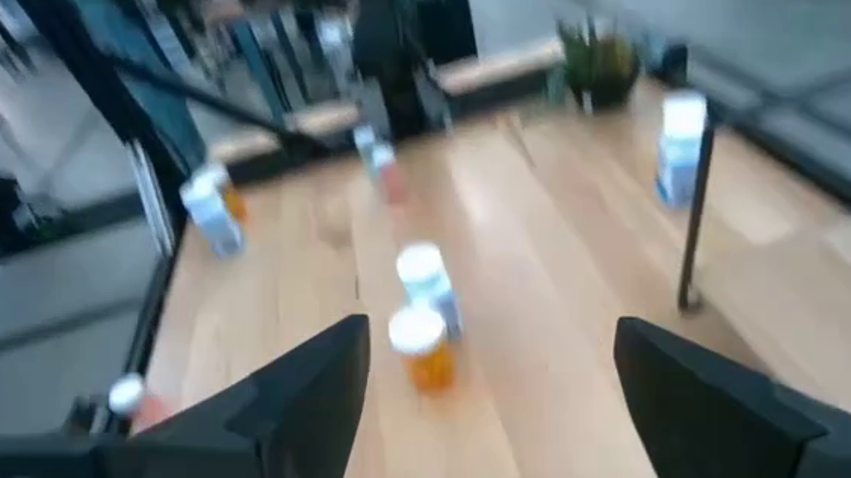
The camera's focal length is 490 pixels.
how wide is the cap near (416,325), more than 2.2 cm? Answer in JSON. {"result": true}
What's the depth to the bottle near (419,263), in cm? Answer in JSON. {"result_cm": 42}
